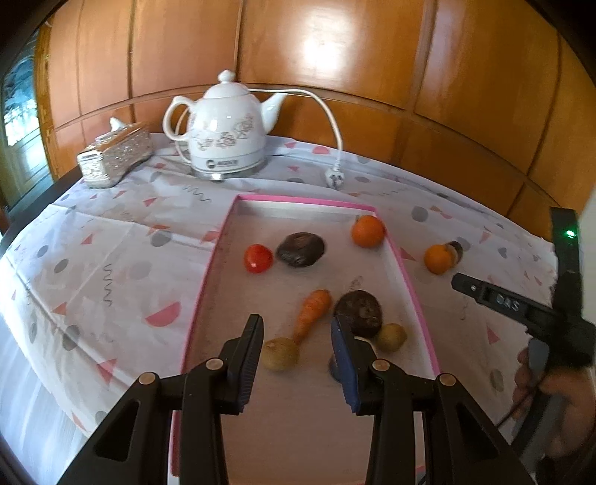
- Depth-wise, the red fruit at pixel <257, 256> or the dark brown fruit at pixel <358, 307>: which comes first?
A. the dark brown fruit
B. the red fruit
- A. the dark brown fruit
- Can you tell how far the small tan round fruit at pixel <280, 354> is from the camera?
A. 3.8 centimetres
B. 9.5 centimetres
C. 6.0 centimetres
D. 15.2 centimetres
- D. 15.2 centimetres
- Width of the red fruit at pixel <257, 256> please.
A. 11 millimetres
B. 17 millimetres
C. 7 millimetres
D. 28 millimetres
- D. 28 millimetres
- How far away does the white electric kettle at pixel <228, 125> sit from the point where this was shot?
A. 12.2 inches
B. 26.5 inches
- A. 12.2 inches
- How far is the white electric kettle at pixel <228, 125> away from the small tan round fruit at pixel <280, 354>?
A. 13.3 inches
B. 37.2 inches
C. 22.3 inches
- A. 13.3 inches
